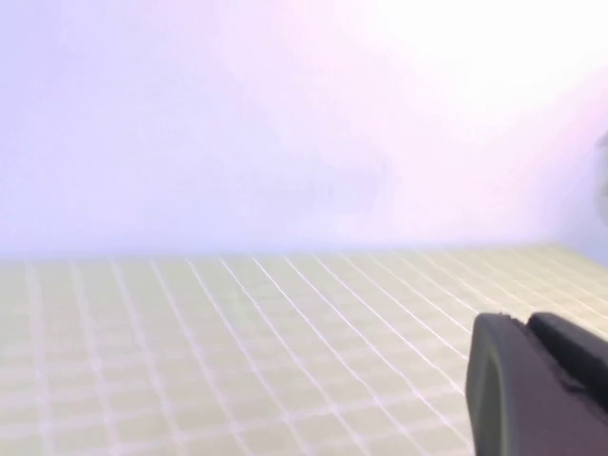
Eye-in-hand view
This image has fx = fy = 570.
Check whether the camera can see a pale wall.
Answer: yes
Work out how far the surface at (522, 238) is from the camera's viewpoint. (in inches)
Answer: 39.8 in
What's the distance to the surface at (210, 167) from the camera position, in inches?
Answer: 29.9 in
